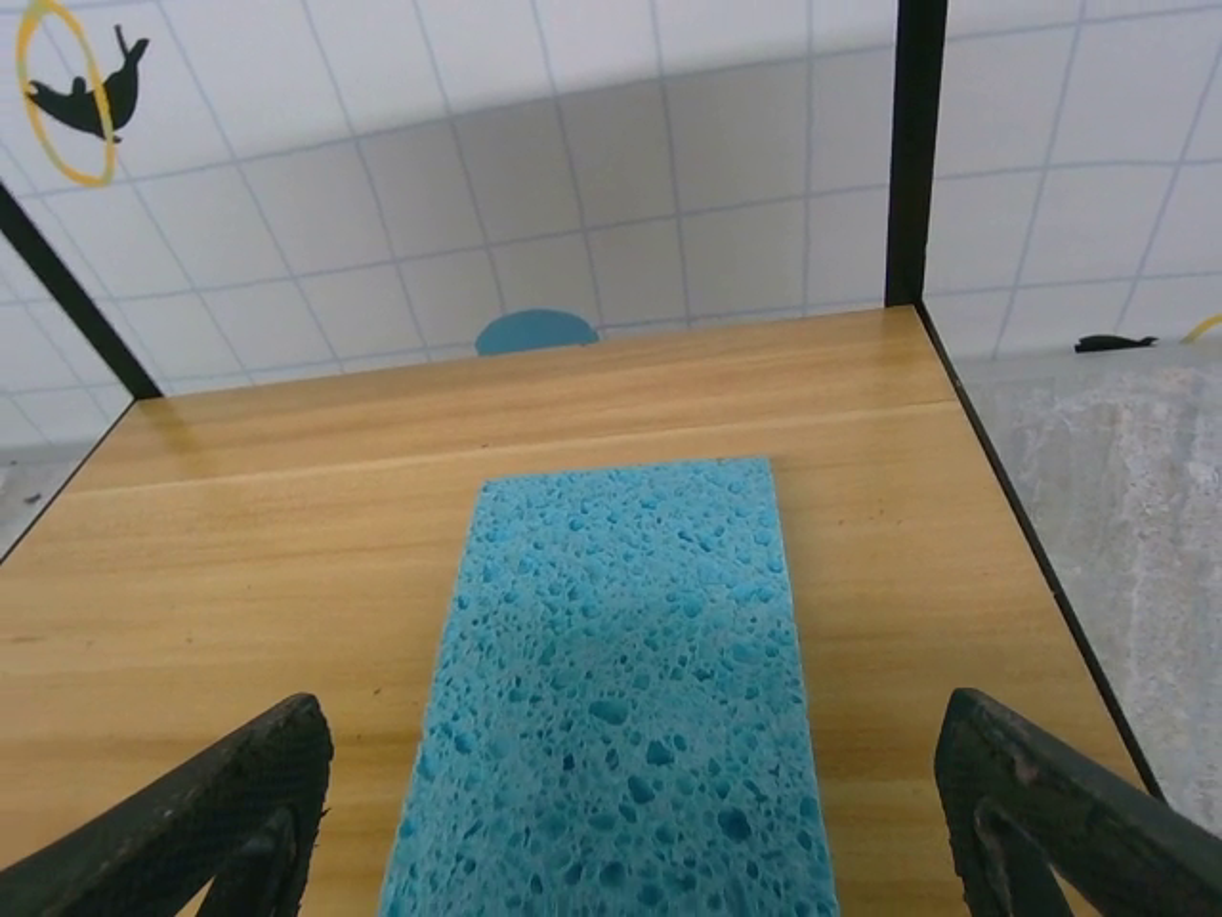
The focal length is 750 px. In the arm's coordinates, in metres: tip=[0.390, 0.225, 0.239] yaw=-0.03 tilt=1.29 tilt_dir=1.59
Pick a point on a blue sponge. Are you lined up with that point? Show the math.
Blue sponge: at (617, 765)
Where the gripper would land if it went straight down: (678, 853)
Error right in the image ≈ -0.010 m
Error up in the image ≈ 0.016 m
Image right, in the arm's axes = (cos(yaw), sin(yaw)) = (cos(-0.03), sin(-0.03)) = (1.000, -0.030)
Image up, in the arm's axes = (-sin(yaw), cos(yaw)) = (0.030, 1.000)
Move = error right × image right + error up × image up = -0.010 × (1.000, -0.030) + 0.016 × (0.030, 1.000) = (-0.010, 0.016) m
Goal = tip + move = (0.390, 0.225) + (-0.010, 0.016) = (0.380, 0.241) m
Distance to move = √((-0.010)² + 0.016²) = 0.019 m
Lined up (within 0.02 m)? 0.019 < 0.02, so yes
